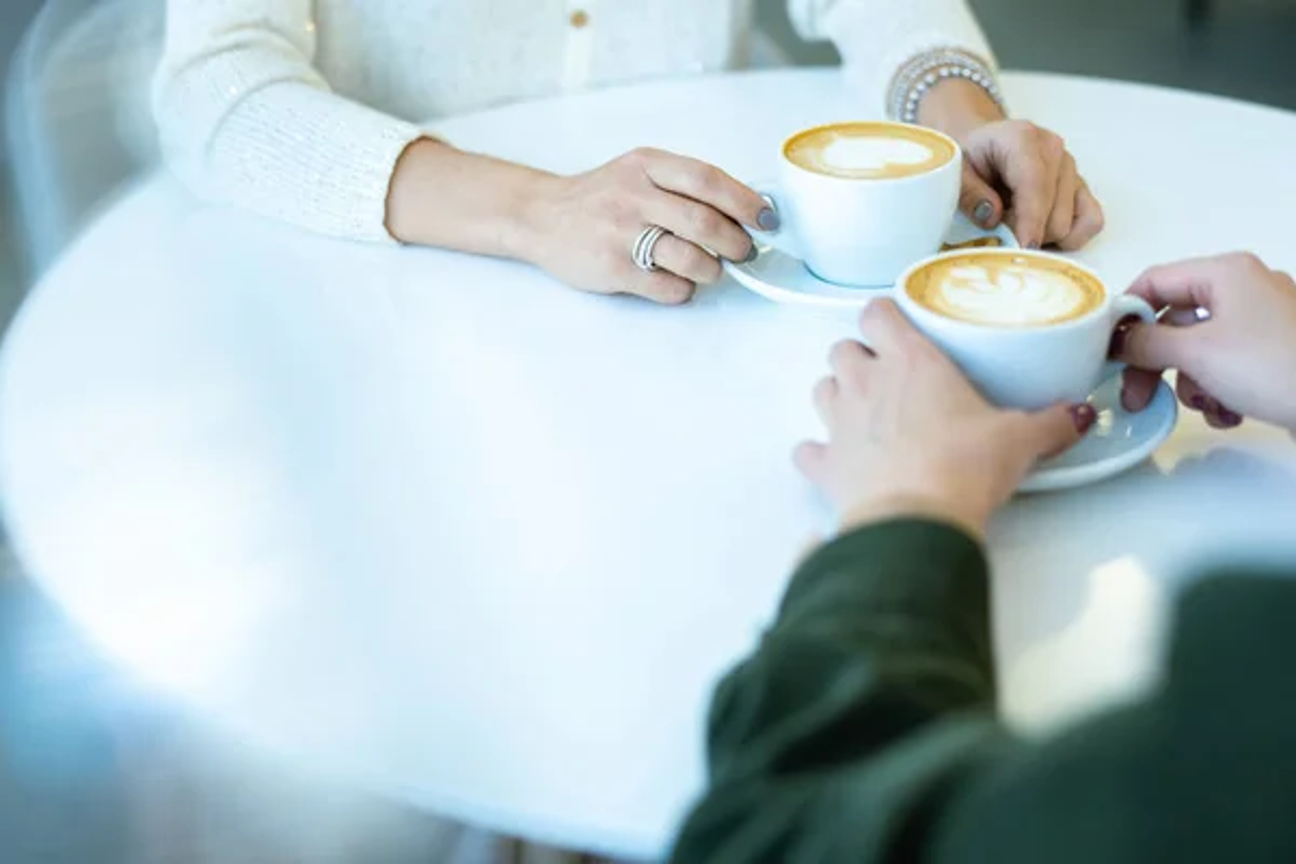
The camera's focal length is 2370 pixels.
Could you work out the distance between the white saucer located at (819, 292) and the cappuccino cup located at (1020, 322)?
19cm
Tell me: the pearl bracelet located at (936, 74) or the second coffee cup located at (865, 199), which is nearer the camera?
the second coffee cup
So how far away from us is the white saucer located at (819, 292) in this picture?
125cm
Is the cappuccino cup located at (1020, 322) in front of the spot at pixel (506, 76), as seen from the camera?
yes
